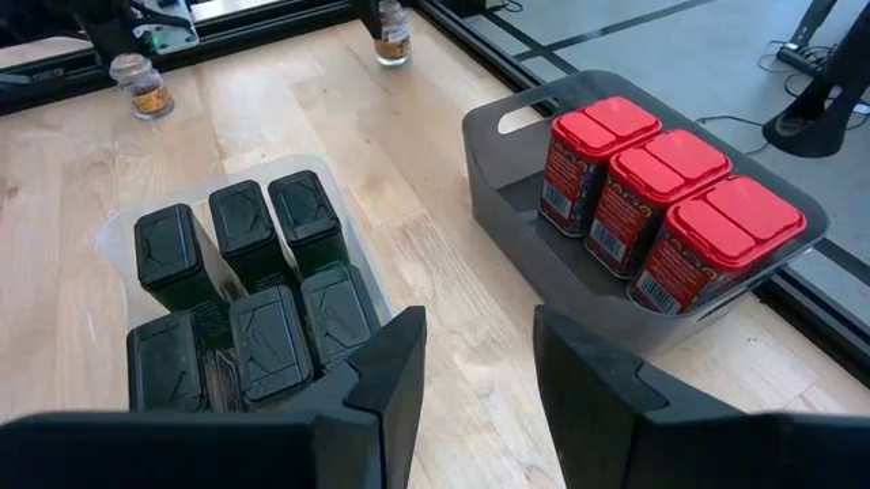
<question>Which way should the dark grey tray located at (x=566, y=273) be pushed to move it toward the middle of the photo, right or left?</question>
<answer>left</answer>
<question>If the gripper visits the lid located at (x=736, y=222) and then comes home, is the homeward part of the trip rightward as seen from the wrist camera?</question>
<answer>no</answer>
